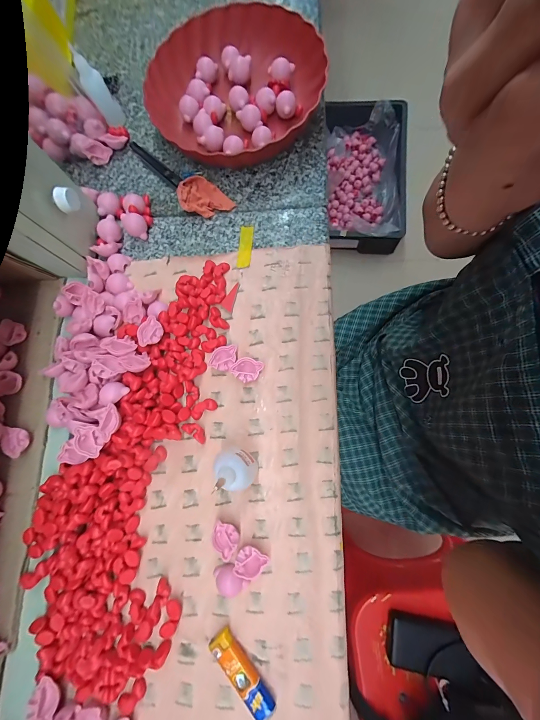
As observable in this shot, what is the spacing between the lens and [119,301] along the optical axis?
0.361 m

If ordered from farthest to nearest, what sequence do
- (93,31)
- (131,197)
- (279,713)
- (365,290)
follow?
(365,290)
(93,31)
(131,197)
(279,713)

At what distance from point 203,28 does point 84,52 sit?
0.253 m

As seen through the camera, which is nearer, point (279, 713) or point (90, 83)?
point (279, 713)

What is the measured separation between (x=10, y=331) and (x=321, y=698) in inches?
20.66

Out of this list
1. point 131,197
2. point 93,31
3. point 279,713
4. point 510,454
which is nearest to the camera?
point 510,454

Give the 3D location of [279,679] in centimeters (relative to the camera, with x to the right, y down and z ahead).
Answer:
(0.9, 31.2, 27.5)

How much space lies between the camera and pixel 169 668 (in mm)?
283

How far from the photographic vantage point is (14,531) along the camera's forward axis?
32.0 centimetres

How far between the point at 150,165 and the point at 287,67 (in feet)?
0.804

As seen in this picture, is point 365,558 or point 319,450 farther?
point 365,558

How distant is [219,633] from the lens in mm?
284

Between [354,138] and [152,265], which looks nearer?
[152,265]

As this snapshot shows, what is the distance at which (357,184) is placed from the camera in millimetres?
1176

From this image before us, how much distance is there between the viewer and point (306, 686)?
27.4 cm

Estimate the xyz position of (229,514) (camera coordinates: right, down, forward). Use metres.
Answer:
(-0.045, 0.170, 0.308)

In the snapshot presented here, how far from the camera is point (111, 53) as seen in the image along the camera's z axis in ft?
1.598

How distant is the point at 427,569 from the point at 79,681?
22.86 inches

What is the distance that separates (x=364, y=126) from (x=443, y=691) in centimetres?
170.8

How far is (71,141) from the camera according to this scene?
1.372ft

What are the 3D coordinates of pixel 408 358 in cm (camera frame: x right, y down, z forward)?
(15.4, -0.2, 31.4)

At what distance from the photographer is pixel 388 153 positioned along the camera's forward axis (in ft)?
3.821

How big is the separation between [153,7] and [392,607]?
3.763ft
